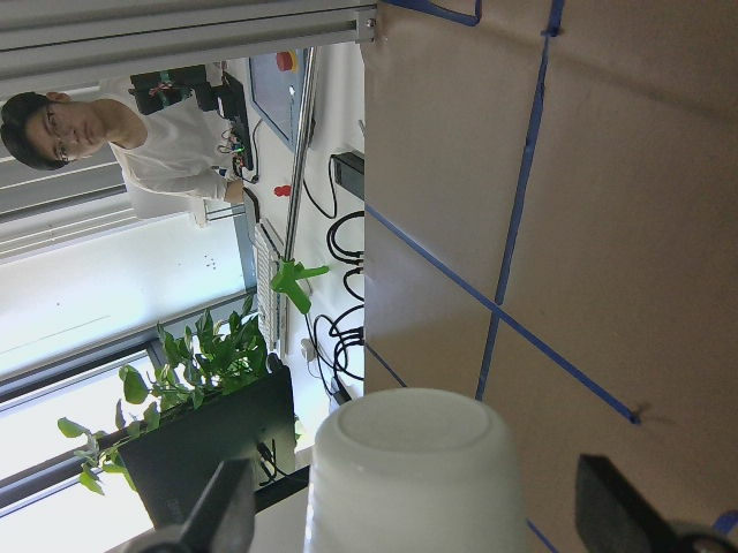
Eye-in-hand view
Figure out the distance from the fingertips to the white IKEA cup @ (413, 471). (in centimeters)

2.9 cm

